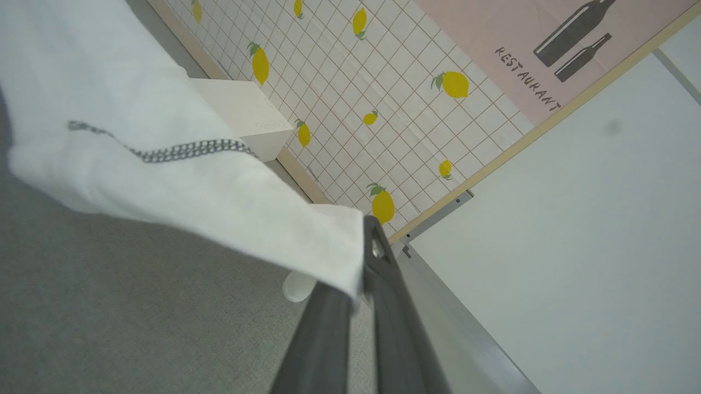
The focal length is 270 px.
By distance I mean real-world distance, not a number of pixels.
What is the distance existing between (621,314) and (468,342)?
46.1cm

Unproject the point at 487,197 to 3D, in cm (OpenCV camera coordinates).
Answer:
(41.4, 0.6, 80.9)

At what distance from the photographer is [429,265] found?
3.206 feet

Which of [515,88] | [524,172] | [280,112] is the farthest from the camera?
[280,112]

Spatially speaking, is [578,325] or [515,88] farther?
[578,325]

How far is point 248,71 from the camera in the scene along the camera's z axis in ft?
2.929

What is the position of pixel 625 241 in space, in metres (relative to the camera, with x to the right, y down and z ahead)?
(0.723, 0.118, 0.677)

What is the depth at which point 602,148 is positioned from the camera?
0.643 metres

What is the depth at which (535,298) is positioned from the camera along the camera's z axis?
2.731 feet

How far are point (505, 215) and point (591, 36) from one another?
480 mm

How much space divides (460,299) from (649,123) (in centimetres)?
71.9

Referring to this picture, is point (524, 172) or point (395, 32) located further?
point (524, 172)

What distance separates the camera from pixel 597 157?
0.654 metres

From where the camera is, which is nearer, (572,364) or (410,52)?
(410,52)

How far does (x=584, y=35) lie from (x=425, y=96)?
0.313 m

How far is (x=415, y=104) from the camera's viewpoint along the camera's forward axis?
2.189 feet

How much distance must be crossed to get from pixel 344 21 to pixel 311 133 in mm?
316

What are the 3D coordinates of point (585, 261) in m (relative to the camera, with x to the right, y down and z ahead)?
(0.662, 0.185, 0.736)

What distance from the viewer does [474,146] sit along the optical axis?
0.632 metres

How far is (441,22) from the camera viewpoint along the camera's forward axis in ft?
1.922

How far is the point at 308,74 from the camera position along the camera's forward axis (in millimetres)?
787

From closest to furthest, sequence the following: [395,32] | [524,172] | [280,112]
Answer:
[395,32]
[524,172]
[280,112]

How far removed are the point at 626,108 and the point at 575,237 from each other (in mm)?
345
